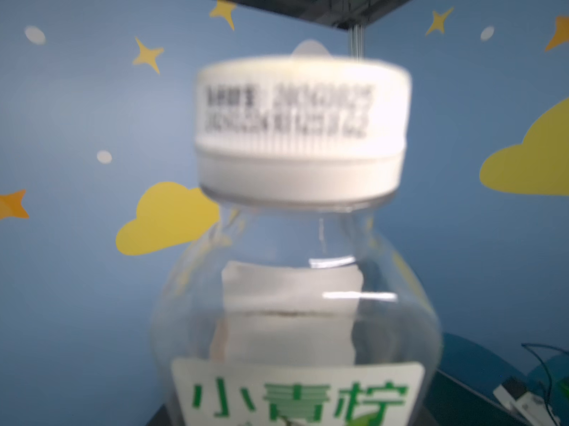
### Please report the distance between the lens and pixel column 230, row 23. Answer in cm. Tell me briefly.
Estimated at 51.6 centimetres.

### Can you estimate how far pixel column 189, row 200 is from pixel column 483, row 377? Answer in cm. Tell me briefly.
I'd say 87.0 centimetres.

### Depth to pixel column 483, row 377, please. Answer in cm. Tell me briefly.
Its depth is about 61.9 centimetres.

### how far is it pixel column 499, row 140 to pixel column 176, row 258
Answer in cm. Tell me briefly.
72.8 centimetres

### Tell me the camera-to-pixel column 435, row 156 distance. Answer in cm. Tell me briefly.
It's roughly 62.1 centimetres from the lens.

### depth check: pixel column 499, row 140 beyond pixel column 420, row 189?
No

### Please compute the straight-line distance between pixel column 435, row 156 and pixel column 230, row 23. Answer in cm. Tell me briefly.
Roughly 55.6 centimetres.

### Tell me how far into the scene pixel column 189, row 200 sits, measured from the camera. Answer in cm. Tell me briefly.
Somewhere near 51.2 centimetres.

